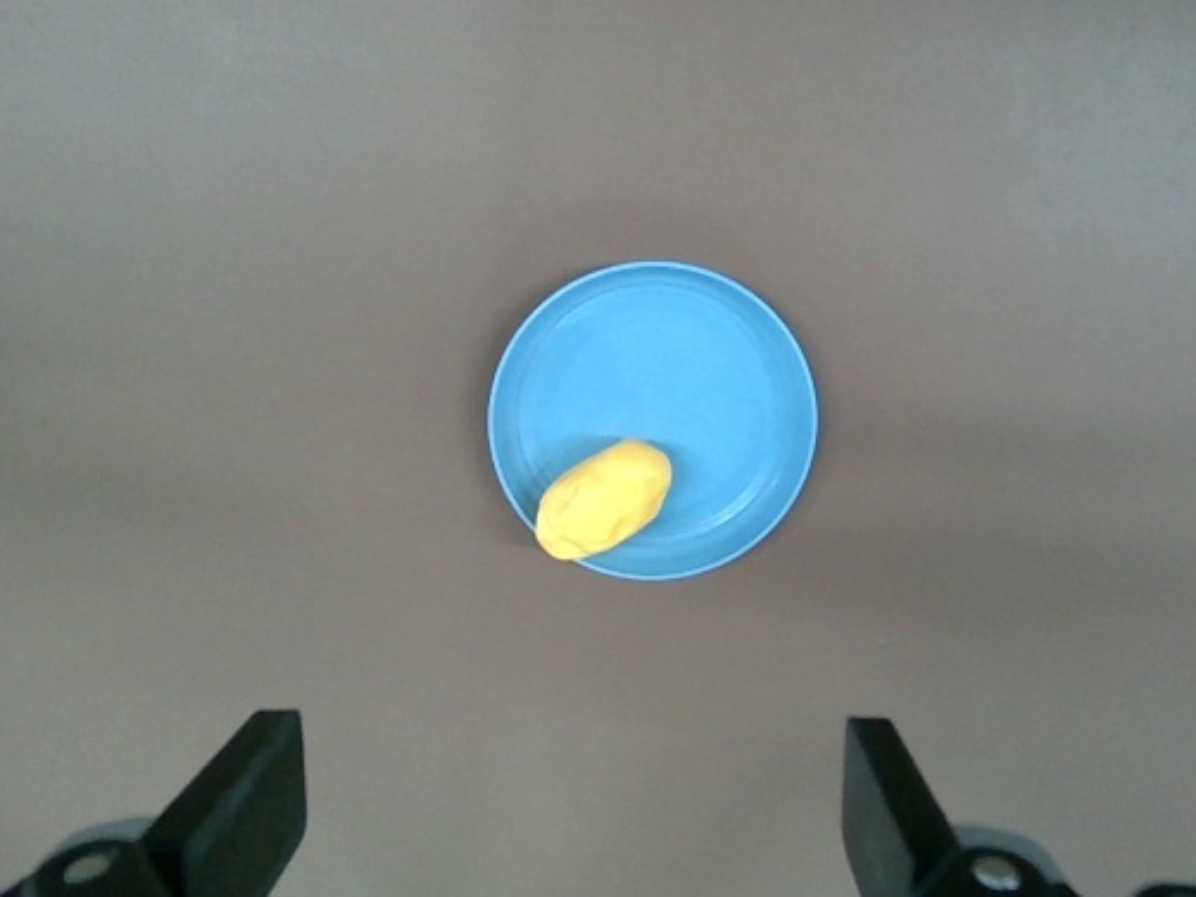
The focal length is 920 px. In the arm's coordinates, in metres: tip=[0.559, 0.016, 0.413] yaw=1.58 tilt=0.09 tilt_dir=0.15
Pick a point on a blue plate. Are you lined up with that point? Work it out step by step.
Blue plate: pixel (662, 353)
Spot straight below the gripper: (610, 362)
Offset right in the image ≈ 0.032 m
Offset up in the image ≈ 0.005 m
Image right, in the arm's axes = (cos(yaw), sin(yaw)) = (cos(1.58), sin(1.58)) = (-0.009, 1.000)
Image up, in the arm's axes = (-sin(yaw), cos(yaw)) = (-1.000, -0.009)
Move = offset right × image right + offset up × image up = 0.032 × (-0.009, 1.000) + 0.005 × (-1.000, -0.009) = (-0.005, 0.032) m
Target = tip + move = (0.559, 0.016) + (-0.005, 0.032) = (0.554, 0.048) m
Distance to move = √((-0.005)² + 0.032²) = 0.032 m
Lined up (within 0.02 m)? 0.032 ≥ 0.02, so no
